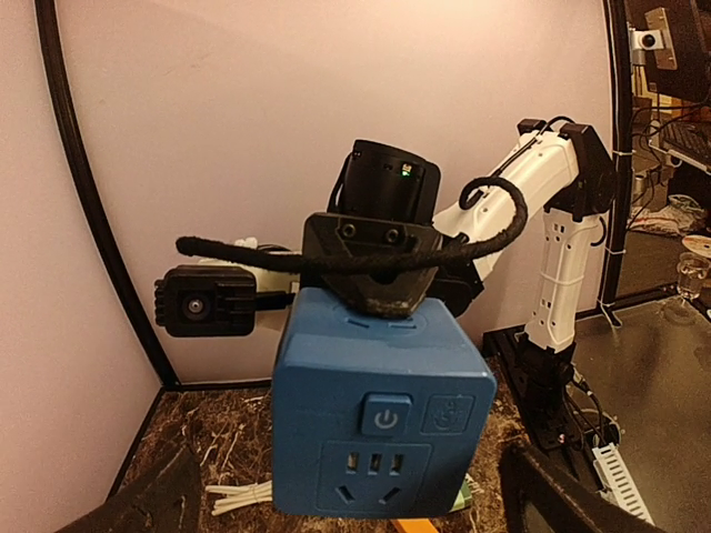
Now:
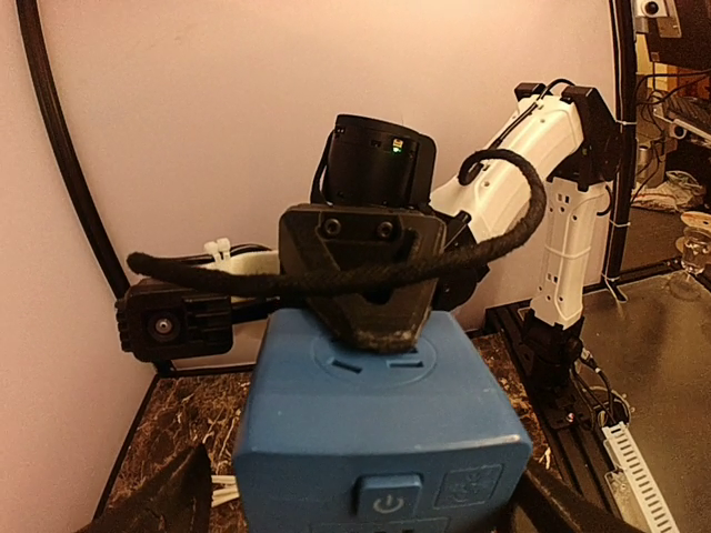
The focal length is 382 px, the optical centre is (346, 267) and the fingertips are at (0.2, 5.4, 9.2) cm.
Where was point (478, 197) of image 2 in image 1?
[476, 221]
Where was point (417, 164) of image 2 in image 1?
[422, 188]
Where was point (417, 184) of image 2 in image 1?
[421, 206]
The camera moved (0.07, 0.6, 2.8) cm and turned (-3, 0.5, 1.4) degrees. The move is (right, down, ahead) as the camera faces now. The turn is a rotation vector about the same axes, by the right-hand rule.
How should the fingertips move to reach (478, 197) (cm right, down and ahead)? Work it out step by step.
Match in image 1: (476, 221)
Lens distortion: too large to triangulate
Estimated depth ≈ 28.7 cm
Right of the camera ≈ 10.5 cm
Down from the camera ≈ -5.6 cm
Offset = (right, down, depth) − fingertips = (10.5, -5.6, 28.7) − (0.2, 5.4, 9.2) = (10.3, -11.0, 19.5) cm
Would the fingertips close on that exact spot? no
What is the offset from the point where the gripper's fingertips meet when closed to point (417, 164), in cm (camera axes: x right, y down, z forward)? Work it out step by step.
Match in image 1: (422, 188)
Lens distortion: small
Without the rotation = (422, 188) rotated by (3, -0.5, -1.4) degrees = (417, 165)
Parallax in y = 165 − 164 = 1 px, too small to triangulate
Estimated depth ≈ 24.4 cm
Right of the camera ≈ 4.7 cm
Down from the camera ≈ -6.8 cm
Offset = (right, down, depth) − fingertips = (4.7, -6.8, 24.4) − (0.2, 5.4, 9.2) = (4.5, -12.2, 15.2) cm
Would the fingertips close on that exact spot? no
